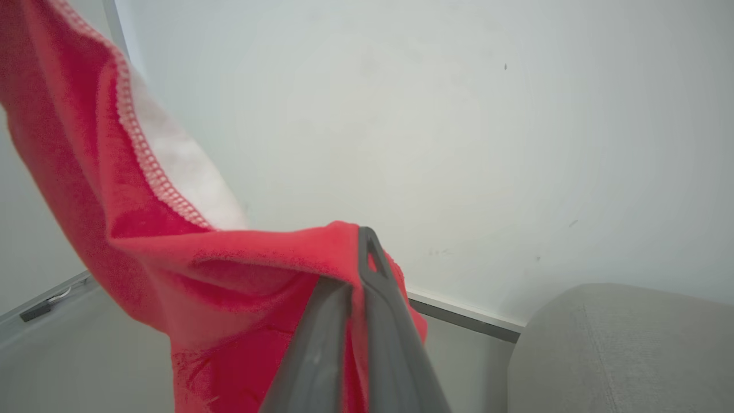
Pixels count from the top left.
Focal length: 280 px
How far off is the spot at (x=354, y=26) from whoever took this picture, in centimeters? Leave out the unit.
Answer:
48.4
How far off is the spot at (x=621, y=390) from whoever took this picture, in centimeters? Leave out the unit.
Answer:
26.5
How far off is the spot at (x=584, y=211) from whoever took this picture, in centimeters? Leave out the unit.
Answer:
47.6
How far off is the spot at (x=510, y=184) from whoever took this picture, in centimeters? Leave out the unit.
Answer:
50.6
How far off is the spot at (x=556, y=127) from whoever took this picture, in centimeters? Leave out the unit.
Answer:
43.8
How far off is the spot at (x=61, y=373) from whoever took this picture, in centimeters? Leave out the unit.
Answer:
57.0
